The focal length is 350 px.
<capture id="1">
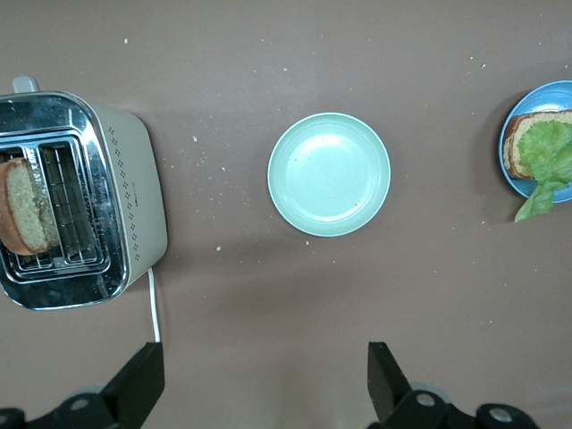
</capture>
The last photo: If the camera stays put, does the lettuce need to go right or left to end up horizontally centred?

left

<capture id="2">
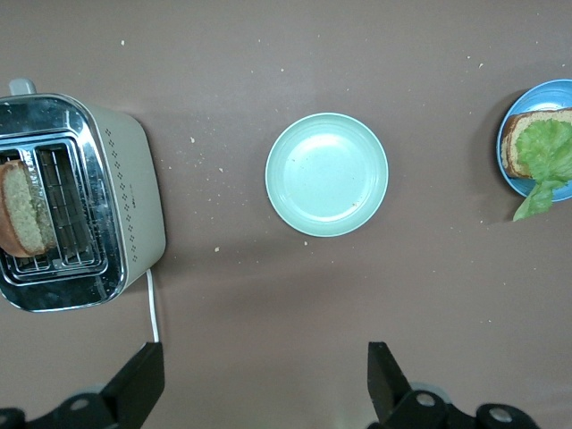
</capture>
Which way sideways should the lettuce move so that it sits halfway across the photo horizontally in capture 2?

left

